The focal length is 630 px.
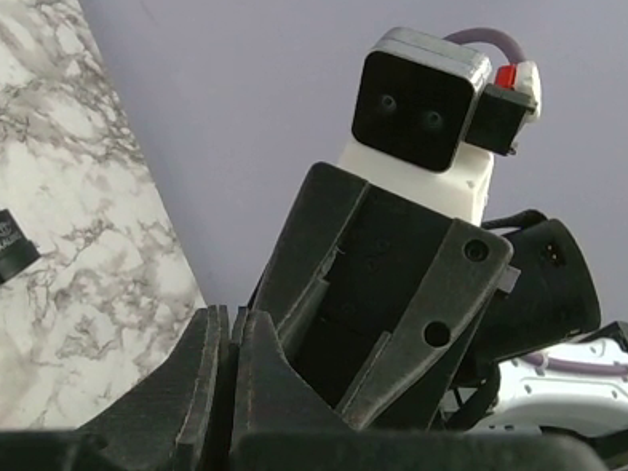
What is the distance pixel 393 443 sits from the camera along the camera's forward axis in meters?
0.03

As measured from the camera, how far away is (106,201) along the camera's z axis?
0.68 metres

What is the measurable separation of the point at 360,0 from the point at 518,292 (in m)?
0.58

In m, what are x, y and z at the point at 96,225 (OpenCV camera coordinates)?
(-0.228, -0.010, 0.640)

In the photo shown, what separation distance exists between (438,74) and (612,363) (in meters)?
0.34

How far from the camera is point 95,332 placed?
568mm

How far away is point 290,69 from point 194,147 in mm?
162

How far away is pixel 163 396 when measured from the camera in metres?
0.09

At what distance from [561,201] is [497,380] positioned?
0.46 m

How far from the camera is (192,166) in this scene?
83.1 cm

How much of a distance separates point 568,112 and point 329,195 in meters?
0.62

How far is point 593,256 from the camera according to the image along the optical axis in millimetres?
773

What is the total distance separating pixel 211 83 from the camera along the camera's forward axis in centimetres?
81.1

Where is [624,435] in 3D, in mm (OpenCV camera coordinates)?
(230, 149, 479)

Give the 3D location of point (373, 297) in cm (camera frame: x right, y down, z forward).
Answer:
(2.0, 2.2, 21.9)

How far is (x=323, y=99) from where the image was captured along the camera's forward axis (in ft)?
2.60

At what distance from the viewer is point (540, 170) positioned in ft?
2.52

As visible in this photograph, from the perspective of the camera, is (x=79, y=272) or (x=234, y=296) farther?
(x=234, y=296)

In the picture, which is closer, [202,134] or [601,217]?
[601,217]

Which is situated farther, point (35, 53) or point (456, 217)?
point (35, 53)

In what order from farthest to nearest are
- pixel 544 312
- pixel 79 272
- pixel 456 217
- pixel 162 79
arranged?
pixel 162 79, pixel 79 272, pixel 544 312, pixel 456 217

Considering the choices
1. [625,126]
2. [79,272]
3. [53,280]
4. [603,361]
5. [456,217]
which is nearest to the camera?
[456,217]

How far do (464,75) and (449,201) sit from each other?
0.05 m
